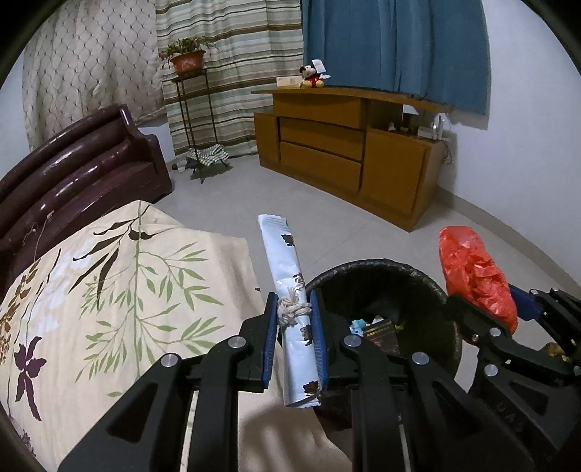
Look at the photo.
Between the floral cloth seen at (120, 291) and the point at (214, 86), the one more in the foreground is the floral cloth seen at (120, 291).
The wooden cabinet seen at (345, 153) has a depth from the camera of 115 cm.
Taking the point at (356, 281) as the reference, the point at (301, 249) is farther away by 72 cm.
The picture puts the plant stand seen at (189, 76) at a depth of 125 cm.
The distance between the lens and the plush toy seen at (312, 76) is 115 cm.
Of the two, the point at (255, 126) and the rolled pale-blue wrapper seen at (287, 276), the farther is the point at (255, 126).
